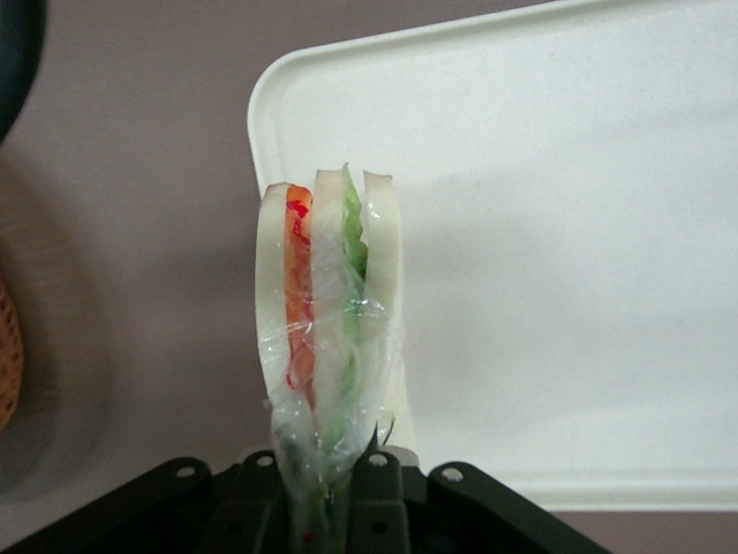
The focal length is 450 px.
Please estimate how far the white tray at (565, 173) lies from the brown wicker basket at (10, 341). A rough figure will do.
33 centimeters
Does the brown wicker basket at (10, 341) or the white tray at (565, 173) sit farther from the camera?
The brown wicker basket
